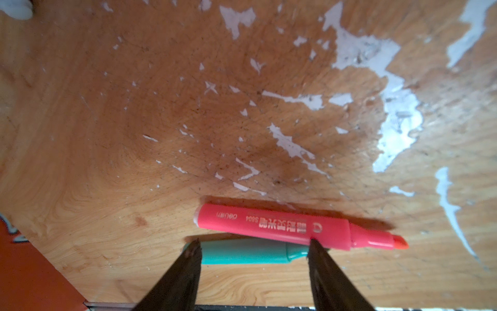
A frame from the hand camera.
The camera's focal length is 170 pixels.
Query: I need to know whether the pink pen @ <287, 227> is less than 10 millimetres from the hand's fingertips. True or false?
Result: false
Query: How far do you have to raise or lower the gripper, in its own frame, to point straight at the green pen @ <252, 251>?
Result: 29 millimetres down
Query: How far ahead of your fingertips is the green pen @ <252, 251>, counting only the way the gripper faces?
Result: 20 millimetres
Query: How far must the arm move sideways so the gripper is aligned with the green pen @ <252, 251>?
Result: 1 millimetre right
